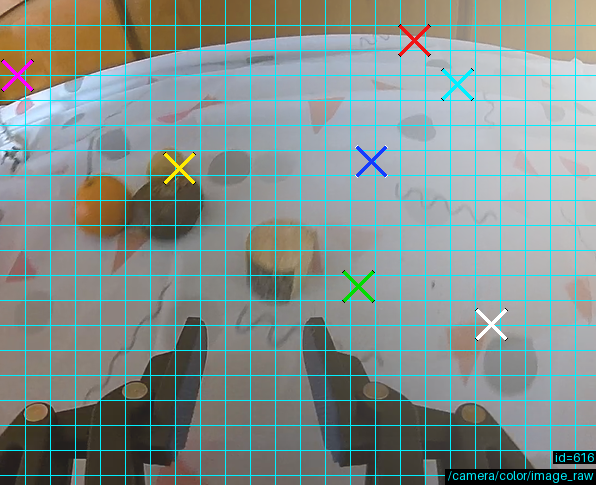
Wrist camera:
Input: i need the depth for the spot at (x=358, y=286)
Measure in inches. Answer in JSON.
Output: {"estimate_in": 6.4}
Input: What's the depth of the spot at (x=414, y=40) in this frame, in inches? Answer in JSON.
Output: {"estimate_in": 12.0}
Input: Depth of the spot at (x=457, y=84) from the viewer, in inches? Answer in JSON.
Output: {"estimate_in": 10.6}
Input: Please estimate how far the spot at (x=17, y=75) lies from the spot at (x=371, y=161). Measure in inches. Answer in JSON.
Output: {"estimate_in": 18.5}
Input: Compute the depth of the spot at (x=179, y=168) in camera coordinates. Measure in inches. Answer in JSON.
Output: {"estimate_in": 8.2}
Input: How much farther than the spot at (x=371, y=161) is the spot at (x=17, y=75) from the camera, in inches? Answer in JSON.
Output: {"estimate_in": 3.2}
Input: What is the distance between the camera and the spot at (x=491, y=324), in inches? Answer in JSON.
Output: {"estimate_in": 5.6}
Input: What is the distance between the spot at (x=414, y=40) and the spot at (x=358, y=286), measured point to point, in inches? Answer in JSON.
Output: {"estimate_in": 11.7}
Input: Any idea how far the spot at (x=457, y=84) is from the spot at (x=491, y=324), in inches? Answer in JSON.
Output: {"estimate_in": 9.2}
